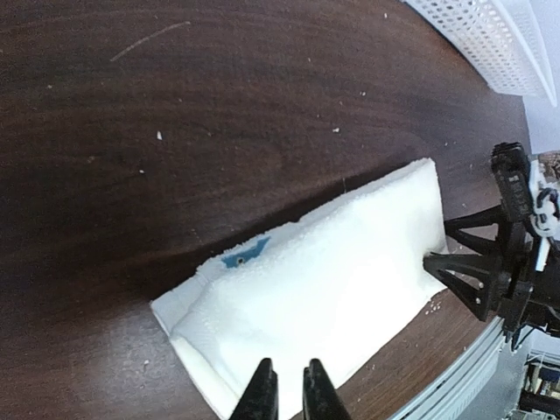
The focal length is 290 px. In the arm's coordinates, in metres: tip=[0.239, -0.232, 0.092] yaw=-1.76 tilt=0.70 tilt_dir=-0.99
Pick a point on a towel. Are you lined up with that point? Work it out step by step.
Towel: at (325, 286)
Going straight down, the gripper lands at: (231, 325)
Offset right in the image ≈ 0.062 m
Offset up in the image ≈ 0.015 m
Image right, in the arm's axes = (cos(yaw), sin(yaw)) = (cos(-1.76), sin(-1.76)) = (-0.188, -0.982)
Image up, in the arm's axes = (-sin(yaw), cos(yaw)) = (0.982, -0.188)
Move = offset right · image right + offset up · image up = 0.062 · (-0.188, -0.982) + 0.015 · (0.982, -0.188) = (0.003, -0.064) m
Target = tip + move = (0.239, -0.232) + (0.003, -0.064) = (0.242, -0.296) m
Length of the move = √(0.003² + (-0.064)²) = 0.064 m
Lined up (within 0.02 m)? 0.064 ≥ 0.02, so no
